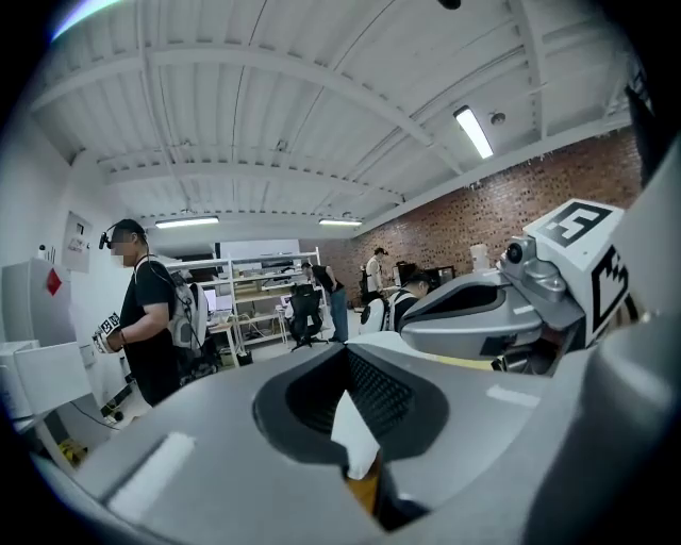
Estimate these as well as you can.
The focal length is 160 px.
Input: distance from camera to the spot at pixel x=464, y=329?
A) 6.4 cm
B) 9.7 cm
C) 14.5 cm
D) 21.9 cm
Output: C
